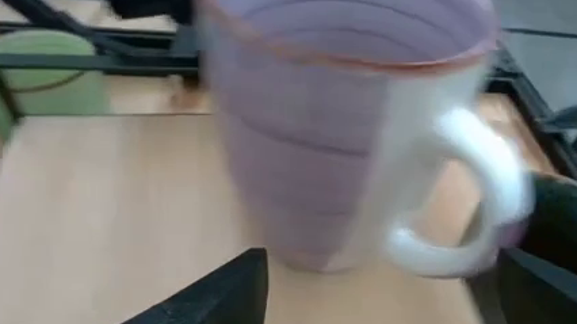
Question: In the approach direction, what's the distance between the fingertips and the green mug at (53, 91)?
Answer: 21.9 cm or so.

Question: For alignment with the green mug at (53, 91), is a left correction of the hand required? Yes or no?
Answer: yes

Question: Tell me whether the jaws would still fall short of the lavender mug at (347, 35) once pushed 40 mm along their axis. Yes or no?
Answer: yes

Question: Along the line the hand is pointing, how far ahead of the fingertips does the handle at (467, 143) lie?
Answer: 1.5 cm forward.

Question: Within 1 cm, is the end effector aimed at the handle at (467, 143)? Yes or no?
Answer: no

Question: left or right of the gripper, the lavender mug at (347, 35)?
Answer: Looks like left.

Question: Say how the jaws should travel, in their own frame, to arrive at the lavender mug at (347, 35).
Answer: It's 1.1 cm left, 5.1 cm up and 8.4 cm forward.

